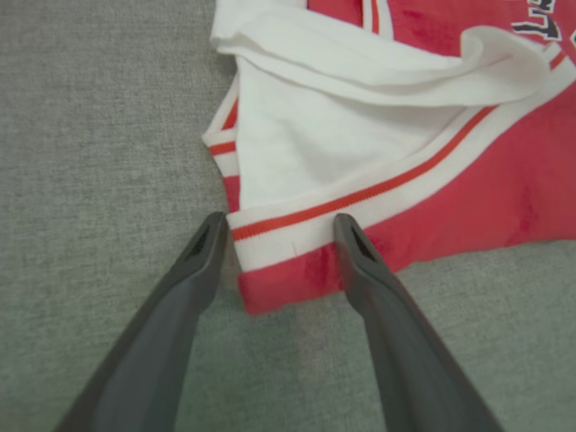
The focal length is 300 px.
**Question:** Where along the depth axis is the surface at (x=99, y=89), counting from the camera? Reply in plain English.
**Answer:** I'd say 0.098 m.

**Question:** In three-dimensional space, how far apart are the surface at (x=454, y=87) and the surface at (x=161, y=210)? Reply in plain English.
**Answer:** 0.119 m

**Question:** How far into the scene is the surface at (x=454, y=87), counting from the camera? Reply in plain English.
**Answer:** Approximately 0.115 m.

